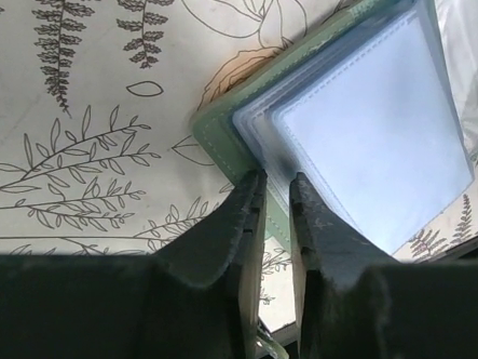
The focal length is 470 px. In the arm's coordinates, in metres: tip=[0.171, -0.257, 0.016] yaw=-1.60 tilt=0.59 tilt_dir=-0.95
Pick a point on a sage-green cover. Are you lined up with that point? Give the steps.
Sage-green cover: at (218, 117)
Spot straight below the gripper: (276, 180)
Gap right in the image ≈ -0.016 m
Gap up in the image ≈ 0.025 m
Image right, in the arm's axes = (cos(yaw), sin(yaw)) = (cos(-1.60), sin(-1.60)) = (-0.029, -1.000)
Image up, in the arm's axes = (-sin(yaw), cos(yaw)) = (1.000, -0.029)
Move = gap right · image right + gap up · image up = -0.016 · (-0.029, -1.000) + 0.025 · (1.000, -0.029) = (0.025, 0.015) m
Target = tip + move = (0.171, -0.257) + (0.025, 0.015) = (0.196, -0.242) m
Length of the move = √(0.025² + 0.015²) = 0.029 m
Lined up (within 0.02 m)? 0.029 ≥ 0.02, so no
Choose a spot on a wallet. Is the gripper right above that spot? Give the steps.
Wallet: at (373, 106)
Spot straight below the gripper: (276, 180)
Gap right in the image ≈ 0.031 m
Gap up in the image ≈ 0.021 m
Image right, in the arm's axes = (cos(yaw), sin(yaw)) = (cos(-1.60), sin(-1.60)) = (-0.029, -1.000)
Image up, in the arm's axes = (-sin(yaw), cos(yaw)) = (1.000, -0.029)
Move = gap right · image right + gap up · image up = 0.031 · (-0.029, -1.000) + 0.021 · (1.000, -0.029) = (0.020, -0.032) m
Target = tip + move = (0.171, -0.257) + (0.020, -0.032) = (0.191, -0.289) m
Length of the move = √(0.020² + (-0.032)²) = 0.038 m
Lined up (within 0.02 m)? 0.038 ≥ 0.02, so no
